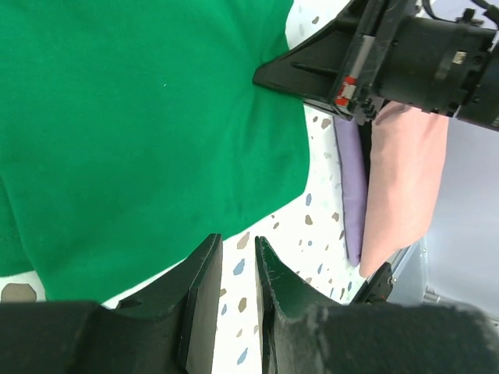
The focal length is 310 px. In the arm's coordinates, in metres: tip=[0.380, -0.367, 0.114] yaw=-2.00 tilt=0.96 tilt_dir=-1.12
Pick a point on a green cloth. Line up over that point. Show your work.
Green cloth: pixel (144, 146)
Where the gripper would land: (154, 209)
Gap right in the image ≈ -0.005 m
Gap up in the image ≈ 0.044 m
Image right, in the arm's axes = (cos(yaw), sin(yaw)) = (cos(-2.00), sin(-2.00)) = (-0.416, -0.909)
Image up, in the arm's axes = (-sin(yaw), cos(yaw)) = (0.909, -0.416)
Move = gap right * image right + gap up * image up = -0.005 * (-0.416, -0.909) + 0.044 * (0.909, -0.416) = (0.042, -0.014) m
New position = tip + move = (0.380, -0.367) + (0.042, -0.014) = (0.422, -0.381) m
Length of the move = sqrt(0.042^2 + (-0.014)^2) = 0.044 m
Already lined up (within 0.02 m)? 0.044 >= 0.02, so no
